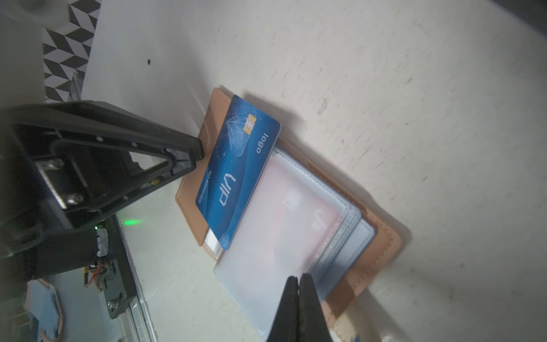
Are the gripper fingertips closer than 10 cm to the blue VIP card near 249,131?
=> yes
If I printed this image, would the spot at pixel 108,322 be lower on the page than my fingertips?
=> yes
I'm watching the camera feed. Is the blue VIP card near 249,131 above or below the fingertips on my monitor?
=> above
